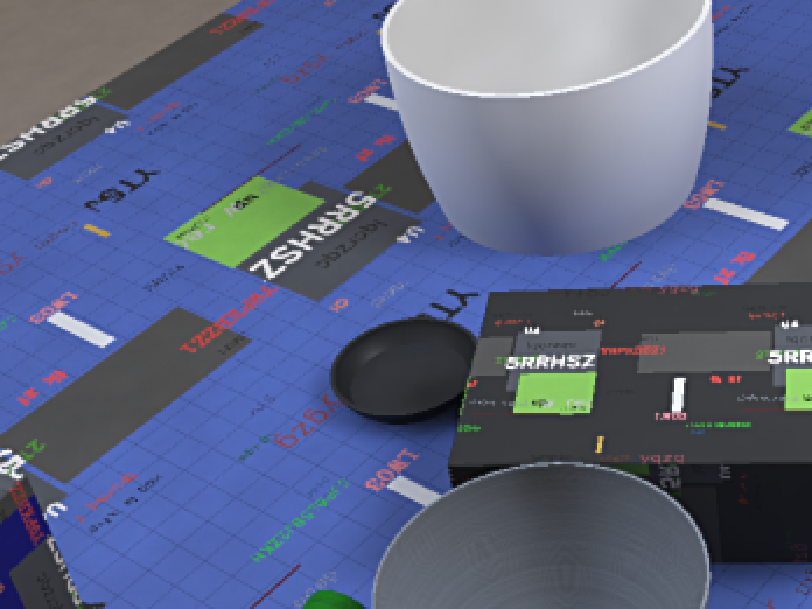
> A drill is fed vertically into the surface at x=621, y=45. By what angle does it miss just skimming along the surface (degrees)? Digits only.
9
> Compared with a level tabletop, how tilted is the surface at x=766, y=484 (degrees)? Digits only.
90
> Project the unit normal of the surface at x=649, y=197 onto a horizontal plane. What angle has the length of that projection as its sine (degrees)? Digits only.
77
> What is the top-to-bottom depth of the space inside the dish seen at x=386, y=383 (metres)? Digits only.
0.01
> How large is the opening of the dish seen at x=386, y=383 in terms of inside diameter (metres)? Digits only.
0.08
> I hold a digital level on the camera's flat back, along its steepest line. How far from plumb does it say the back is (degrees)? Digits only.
36
